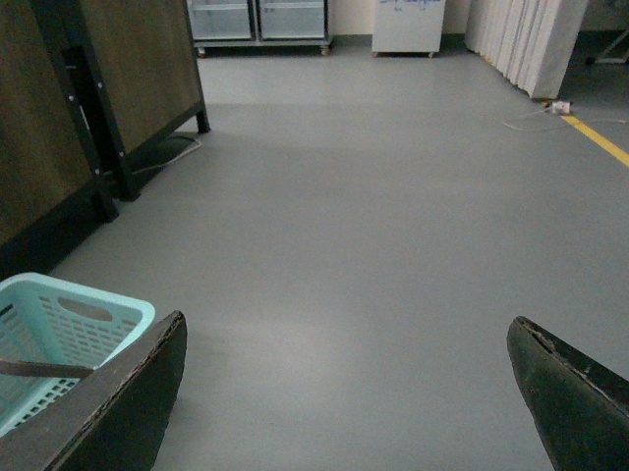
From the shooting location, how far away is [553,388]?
0.269 feet

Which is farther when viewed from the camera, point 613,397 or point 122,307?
point 122,307

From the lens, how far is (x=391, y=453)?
0.587m

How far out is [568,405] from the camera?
0.078 meters

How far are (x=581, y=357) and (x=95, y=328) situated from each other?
66.7 centimetres

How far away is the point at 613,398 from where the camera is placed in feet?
0.228

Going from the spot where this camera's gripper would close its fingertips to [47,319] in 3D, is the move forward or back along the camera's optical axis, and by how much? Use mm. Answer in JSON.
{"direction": "forward", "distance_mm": 526}

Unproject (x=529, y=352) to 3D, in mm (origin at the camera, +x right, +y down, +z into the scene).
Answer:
(50, 26, 90)

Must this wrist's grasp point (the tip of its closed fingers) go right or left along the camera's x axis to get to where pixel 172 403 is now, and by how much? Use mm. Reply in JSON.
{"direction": "left", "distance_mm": 40}

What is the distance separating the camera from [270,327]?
0.806 metres

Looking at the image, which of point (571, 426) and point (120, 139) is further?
point (120, 139)

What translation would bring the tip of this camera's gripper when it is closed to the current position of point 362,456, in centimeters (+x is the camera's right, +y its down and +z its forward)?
(6.4, 30.6, 48.9)

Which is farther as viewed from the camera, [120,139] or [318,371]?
[120,139]

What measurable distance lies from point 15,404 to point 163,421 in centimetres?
75.9

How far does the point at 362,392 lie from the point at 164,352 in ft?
2.136

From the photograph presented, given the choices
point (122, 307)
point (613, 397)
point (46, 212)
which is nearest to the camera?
point (613, 397)

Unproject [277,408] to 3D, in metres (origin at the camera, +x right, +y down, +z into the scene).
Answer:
(-0.063, 0.283, 0.654)

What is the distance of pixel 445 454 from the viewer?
1.905 ft

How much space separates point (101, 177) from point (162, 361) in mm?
1173

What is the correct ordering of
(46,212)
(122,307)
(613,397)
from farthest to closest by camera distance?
(46,212)
(122,307)
(613,397)

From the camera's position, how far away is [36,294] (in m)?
0.609

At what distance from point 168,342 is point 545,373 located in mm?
83

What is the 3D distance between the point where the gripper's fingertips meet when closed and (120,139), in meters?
1.226

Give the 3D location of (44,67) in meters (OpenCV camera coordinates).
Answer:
(-0.624, -0.401, 0.895)

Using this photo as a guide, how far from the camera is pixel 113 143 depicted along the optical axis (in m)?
1.102

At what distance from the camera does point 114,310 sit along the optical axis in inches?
22.48

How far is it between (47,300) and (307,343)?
448 mm
